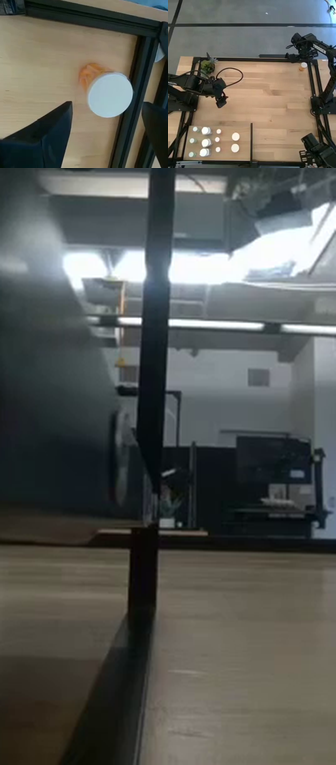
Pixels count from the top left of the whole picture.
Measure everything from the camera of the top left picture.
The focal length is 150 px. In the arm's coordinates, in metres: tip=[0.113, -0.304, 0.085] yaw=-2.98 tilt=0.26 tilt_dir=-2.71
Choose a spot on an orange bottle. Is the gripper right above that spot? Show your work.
Orange bottle: at (108, 91)
Spot straight below the gripper: (96, 94)
Error right in the image: about 0.010 m
Error up in the image: about 0.001 m
Image right, in the arm's axes = (cos(yaw), sin(yaw)) = (cos(-2.98), sin(-2.98)) = (-0.987, -0.161)
Image up, in the arm's axes = (-sin(yaw), cos(yaw)) = (0.161, -0.987)
Move = error right * image right + error up * image up = 0.010 * (-0.987, -0.161) + 0.001 * (0.161, -0.987) = (-0.010, -0.003) m
Goal = tip + move = (0.113, -0.304) + (-0.010, -0.003) = (0.103, -0.307) m
Length of the move = sqrt((-0.010)^2 + (-0.003)^2) = 0.010 m
Lined up (within 0.02 m)? 0.010 < 0.02, so yes
